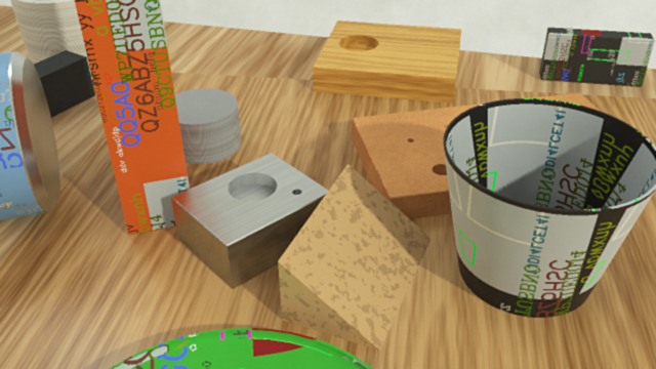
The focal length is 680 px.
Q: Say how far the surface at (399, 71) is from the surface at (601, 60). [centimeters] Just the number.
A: 15
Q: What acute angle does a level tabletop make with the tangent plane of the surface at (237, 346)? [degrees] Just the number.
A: 24
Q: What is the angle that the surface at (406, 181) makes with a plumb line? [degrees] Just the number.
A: 90
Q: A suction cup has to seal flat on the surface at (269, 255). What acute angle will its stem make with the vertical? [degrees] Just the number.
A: 90
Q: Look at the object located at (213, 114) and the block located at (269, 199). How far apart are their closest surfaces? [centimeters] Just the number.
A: 5
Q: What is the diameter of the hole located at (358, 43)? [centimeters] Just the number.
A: 3
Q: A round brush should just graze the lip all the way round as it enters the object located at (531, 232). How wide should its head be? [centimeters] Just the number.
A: 9
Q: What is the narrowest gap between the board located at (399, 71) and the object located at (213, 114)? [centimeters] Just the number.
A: 8
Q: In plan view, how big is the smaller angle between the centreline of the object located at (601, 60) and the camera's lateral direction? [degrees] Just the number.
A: 11
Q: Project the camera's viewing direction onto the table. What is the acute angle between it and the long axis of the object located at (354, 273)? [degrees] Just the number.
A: 23
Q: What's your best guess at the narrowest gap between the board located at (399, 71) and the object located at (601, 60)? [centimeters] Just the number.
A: 6
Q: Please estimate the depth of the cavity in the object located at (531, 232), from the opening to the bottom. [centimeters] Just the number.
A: 7
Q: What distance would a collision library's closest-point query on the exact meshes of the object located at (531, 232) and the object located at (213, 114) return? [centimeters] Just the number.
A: 15
